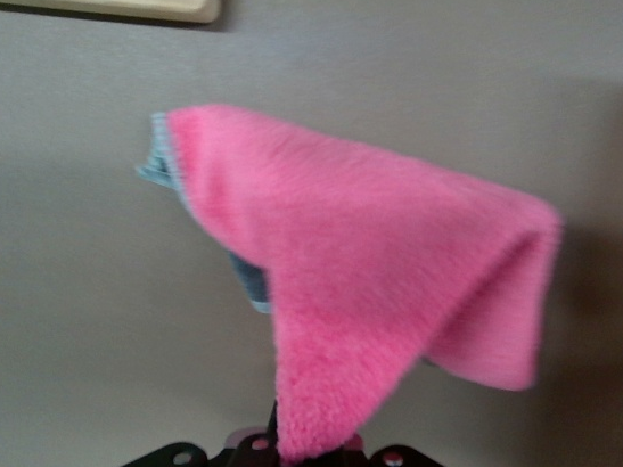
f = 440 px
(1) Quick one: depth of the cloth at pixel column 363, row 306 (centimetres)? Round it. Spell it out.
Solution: fourteen centimetres
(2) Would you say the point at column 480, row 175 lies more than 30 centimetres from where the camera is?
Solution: nope
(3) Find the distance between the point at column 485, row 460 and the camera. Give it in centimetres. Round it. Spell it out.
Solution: twenty-one centimetres
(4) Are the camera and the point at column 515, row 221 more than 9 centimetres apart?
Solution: yep
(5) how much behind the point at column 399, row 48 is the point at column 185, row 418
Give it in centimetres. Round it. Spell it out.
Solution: four centimetres
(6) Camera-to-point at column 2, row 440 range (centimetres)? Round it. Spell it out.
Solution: twenty-four centimetres
